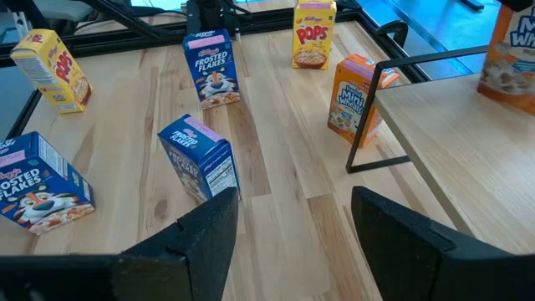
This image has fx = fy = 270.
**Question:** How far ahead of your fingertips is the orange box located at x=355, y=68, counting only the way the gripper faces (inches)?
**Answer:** 10.9 inches

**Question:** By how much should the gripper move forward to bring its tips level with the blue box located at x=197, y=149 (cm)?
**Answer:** 16.3 centimeters

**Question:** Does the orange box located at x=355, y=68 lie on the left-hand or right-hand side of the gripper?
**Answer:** right

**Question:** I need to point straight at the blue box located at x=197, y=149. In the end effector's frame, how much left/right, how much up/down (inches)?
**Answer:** 3.4 inches left / 1.6 inches down

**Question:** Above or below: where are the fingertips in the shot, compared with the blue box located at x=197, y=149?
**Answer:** below

